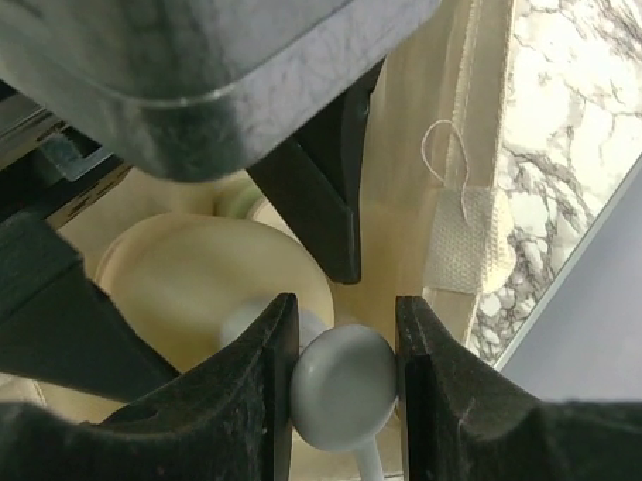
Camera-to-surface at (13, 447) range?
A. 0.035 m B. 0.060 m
A
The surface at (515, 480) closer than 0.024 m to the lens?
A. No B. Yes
A
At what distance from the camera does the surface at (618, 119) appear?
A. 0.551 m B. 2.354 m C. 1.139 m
A
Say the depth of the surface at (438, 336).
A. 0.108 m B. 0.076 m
A
